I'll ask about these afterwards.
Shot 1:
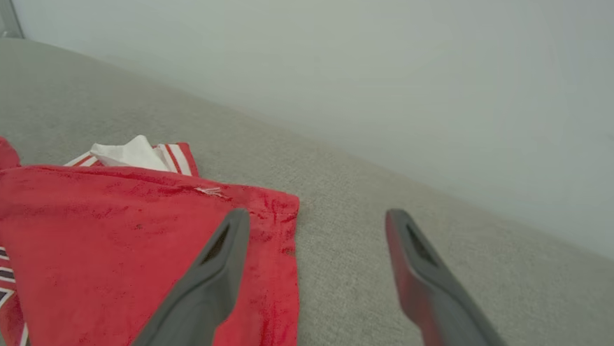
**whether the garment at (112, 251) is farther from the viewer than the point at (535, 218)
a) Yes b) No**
b

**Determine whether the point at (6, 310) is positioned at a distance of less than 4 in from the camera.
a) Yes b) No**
b

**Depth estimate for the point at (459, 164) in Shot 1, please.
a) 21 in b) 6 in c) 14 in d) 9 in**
a

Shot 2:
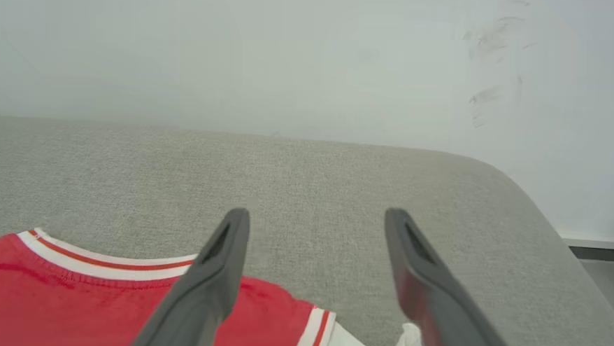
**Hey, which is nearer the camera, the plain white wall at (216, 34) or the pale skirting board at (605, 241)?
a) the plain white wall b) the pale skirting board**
a

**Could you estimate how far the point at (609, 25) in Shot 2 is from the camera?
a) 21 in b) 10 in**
a

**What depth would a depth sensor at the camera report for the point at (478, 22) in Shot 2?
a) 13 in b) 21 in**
b

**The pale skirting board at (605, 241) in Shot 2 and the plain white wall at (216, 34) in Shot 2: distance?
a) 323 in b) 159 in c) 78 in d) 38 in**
d

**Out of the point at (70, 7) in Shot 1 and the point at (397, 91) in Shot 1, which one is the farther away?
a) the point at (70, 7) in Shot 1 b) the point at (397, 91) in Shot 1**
a

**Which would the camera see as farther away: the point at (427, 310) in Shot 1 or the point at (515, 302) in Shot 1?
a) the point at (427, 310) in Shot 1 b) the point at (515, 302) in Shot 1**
b

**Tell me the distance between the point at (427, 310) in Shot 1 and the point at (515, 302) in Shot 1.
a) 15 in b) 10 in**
b

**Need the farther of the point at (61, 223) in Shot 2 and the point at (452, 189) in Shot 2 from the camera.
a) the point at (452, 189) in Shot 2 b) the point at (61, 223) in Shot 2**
a

